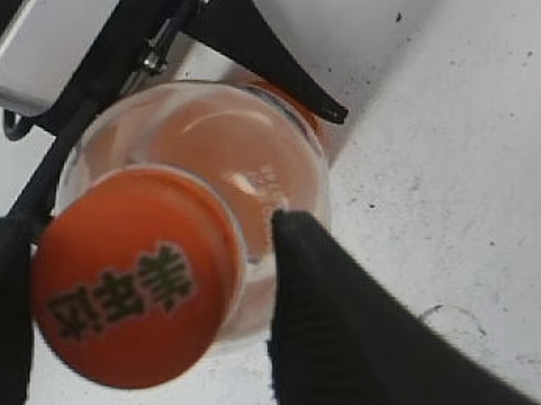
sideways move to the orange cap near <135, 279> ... Left 0.3 cm
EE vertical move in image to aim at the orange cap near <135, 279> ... Up
